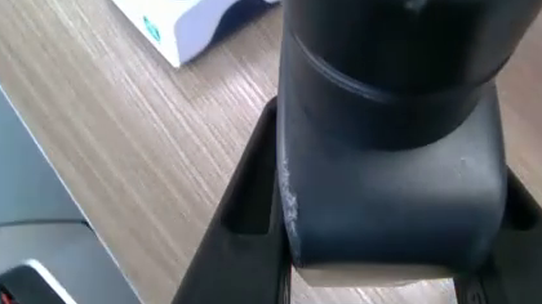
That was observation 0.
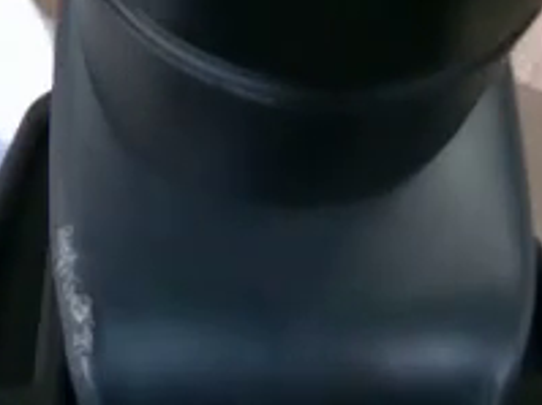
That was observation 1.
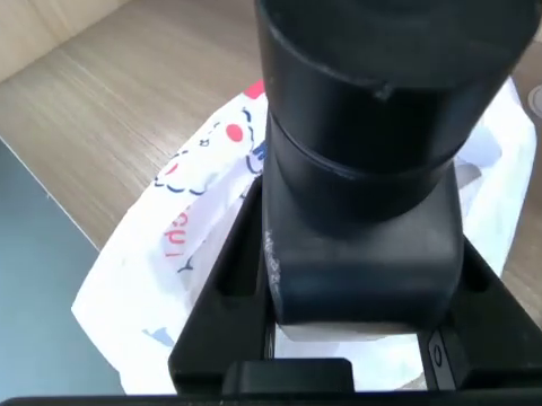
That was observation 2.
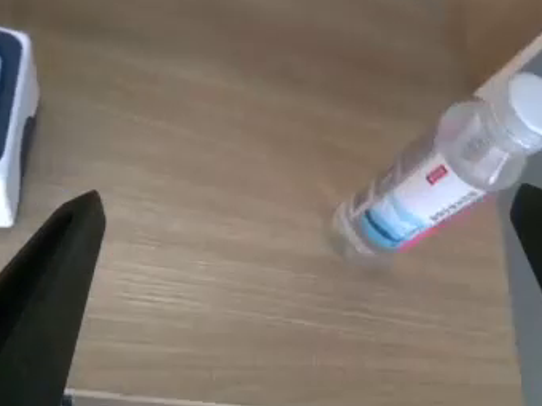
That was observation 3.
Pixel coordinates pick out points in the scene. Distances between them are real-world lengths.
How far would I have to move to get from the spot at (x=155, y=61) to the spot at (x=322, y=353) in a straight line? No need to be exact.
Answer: ~29 centimetres
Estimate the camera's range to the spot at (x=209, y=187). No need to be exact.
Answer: ~43 centimetres
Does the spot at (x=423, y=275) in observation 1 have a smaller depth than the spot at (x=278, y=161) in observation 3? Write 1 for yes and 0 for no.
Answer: 1
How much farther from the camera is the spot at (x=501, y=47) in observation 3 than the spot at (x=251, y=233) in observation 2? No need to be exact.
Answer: 45 centimetres
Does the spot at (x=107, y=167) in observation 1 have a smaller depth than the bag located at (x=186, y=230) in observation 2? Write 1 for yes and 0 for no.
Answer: 1
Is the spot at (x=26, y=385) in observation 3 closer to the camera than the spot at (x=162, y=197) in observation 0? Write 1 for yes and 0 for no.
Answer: 1
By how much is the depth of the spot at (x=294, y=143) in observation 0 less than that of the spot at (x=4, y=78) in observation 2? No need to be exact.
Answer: 47 centimetres
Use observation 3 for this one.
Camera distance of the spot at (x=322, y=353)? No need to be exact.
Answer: ~41 centimetres
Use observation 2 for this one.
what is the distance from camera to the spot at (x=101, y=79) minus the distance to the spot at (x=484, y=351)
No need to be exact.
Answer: ~47 centimetres
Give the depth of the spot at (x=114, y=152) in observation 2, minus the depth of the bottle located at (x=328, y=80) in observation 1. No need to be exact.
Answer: 40 centimetres
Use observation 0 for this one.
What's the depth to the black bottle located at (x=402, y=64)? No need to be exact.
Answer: ~5 centimetres
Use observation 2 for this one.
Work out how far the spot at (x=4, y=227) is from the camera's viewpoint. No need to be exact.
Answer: ~139 centimetres
